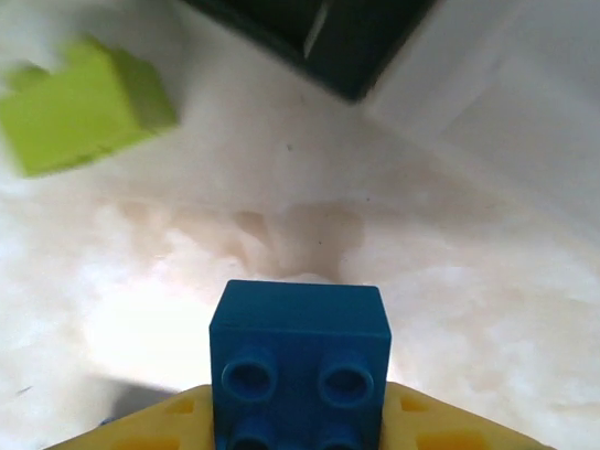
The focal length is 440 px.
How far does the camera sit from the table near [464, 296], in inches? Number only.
5

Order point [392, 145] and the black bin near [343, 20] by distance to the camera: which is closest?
black bin near [343, 20]

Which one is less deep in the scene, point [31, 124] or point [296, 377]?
point [296, 377]

